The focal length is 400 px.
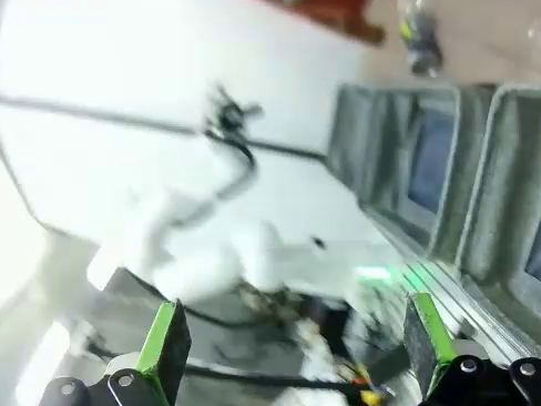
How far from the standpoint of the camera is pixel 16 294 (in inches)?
88.73

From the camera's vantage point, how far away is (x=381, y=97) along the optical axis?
0.69 m

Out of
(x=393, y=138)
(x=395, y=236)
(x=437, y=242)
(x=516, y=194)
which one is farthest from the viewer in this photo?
(x=393, y=138)

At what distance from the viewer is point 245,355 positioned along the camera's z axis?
3.75m

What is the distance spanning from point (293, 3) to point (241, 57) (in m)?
0.29

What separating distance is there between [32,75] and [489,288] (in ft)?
5.41

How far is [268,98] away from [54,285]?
8.041 feet

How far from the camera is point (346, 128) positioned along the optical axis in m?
1.00

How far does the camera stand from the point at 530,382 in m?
0.08

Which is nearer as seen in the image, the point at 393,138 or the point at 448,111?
the point at 448,111

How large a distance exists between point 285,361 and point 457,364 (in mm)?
3873

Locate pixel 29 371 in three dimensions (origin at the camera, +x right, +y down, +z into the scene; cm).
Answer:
(-170.1, 118.7, 230.9)

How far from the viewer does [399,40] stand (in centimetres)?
82.1

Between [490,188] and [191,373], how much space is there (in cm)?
57.6

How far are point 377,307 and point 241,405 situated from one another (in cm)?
205.2

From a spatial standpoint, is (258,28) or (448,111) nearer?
(448,111)

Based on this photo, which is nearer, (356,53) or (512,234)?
(512,234)

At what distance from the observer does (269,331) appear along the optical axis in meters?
3.36

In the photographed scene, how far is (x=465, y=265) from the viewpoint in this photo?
406 mm

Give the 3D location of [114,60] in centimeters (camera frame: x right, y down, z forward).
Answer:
(-58.0, -52.2, 135.2)

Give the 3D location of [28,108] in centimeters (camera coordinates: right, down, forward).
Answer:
(-98.9, -37.7, 140.4)

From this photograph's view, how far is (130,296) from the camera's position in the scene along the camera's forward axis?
13.266ft

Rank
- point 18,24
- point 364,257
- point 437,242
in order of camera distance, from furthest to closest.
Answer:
point 18,24 → point 364,257 → point 437,242
